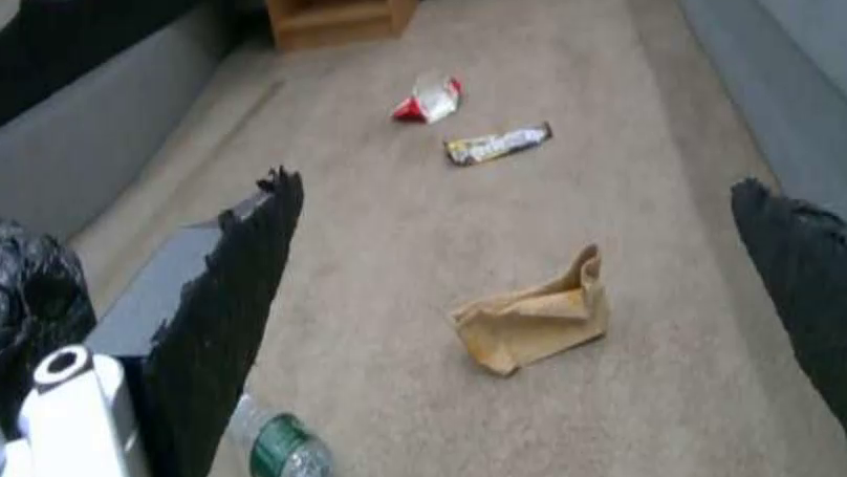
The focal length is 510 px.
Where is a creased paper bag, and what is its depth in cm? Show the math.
Position in the image: (535, 317)
Edges: (468, 352), (604, 286)
Size in the image = sqrt((604 - 468)^2 + (352 - 286)^2) = 151 px
Actual size: about 16.8 cm
Distance = focal length * actual size / size in the image = 510 * 16.8 / 151 = 56.7 cm
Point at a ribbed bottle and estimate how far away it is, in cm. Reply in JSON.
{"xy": [284, 458], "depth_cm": 47.0}
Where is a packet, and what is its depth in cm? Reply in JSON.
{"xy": [428, 99], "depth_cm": 110.8}
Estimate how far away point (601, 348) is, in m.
0.59
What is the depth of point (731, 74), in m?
0.96
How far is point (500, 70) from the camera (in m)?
1.24
